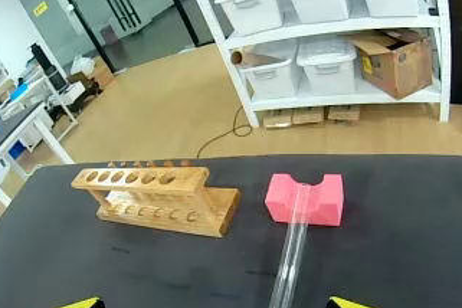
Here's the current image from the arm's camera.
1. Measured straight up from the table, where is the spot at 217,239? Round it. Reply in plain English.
It's 0.00 m up.
